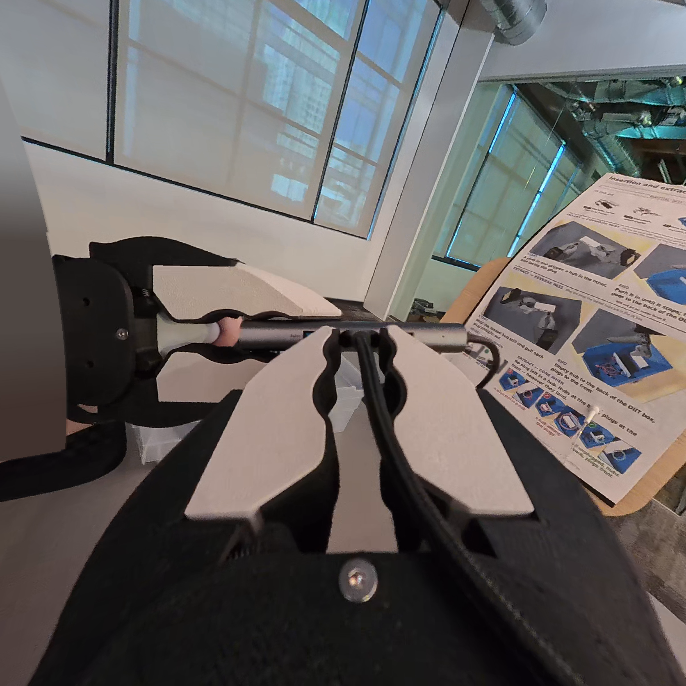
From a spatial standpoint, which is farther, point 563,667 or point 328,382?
point 328,382

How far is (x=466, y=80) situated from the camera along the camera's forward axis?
9.582 feet

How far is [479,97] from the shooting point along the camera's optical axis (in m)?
3.117

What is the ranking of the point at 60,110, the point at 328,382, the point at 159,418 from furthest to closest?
1. the point at 60,110
2. the point at 159,418
3. the point at 328,382

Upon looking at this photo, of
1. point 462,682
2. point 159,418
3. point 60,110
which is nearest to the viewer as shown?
point 462,682

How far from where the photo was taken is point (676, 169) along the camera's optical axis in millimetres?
4393

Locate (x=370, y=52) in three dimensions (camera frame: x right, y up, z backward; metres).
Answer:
(0.240, 2.404, -2.783)

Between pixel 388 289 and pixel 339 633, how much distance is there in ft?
12.240

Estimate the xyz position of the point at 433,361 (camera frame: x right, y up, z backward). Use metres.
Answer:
(0.030, -0.006, -0.104)

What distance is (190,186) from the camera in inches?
101.09

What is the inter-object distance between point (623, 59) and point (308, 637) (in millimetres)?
3391

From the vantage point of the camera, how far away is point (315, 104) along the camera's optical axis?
9.083 feet

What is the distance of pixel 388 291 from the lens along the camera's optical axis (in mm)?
3682

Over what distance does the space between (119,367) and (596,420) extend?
46.2cm

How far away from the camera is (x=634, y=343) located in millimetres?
369

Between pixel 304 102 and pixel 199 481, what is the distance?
3.300 m

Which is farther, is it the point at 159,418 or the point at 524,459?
the point at 159,418

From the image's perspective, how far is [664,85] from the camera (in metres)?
2.475

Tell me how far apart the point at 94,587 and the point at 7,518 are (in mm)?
374

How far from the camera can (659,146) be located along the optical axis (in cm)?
402.8

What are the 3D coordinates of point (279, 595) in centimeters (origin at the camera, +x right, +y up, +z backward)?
(-0.9, -3.7, -4.8)

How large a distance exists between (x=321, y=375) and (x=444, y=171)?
392.4 cm

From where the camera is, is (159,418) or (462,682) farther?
(159,418)
